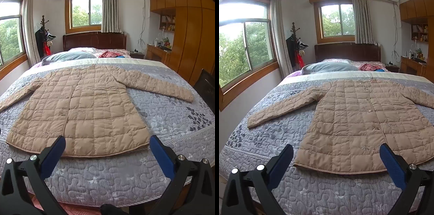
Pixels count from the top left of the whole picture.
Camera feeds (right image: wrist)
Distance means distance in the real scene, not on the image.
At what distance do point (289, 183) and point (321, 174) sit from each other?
3.47 inches

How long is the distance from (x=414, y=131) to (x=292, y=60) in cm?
247.1

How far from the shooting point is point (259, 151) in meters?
0.30

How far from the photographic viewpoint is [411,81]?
62.2 centimetres

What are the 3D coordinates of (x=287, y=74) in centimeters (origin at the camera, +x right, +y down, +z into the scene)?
(-78.7, -65.3, 196.3)

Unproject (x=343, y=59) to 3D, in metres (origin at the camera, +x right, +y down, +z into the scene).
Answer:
(0.412, -1.236, 2.516)

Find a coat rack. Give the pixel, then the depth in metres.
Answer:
[296,47], 2.054 metres

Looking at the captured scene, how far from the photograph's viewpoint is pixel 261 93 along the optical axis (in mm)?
1414

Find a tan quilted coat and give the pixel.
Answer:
(364, 121)

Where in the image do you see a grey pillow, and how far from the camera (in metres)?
[329,66], 1.173 metres

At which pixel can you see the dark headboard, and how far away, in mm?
(347, 51), 2496 mm

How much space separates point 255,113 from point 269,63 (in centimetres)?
161.7

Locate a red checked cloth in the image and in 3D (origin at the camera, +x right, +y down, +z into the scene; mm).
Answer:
(371,66), at (775, -729, 1662)

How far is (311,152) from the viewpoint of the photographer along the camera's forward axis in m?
0.26

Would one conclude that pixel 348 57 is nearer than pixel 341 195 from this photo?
No

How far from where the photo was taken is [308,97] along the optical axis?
0.49 meters

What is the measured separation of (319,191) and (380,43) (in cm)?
319.7

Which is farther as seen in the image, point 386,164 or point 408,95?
point 408,95

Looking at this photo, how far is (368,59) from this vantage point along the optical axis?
2.49m

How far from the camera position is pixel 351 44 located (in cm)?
238.5

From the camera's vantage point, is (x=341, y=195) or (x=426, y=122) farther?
(x=426, y=122)

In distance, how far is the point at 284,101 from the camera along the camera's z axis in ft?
1.79
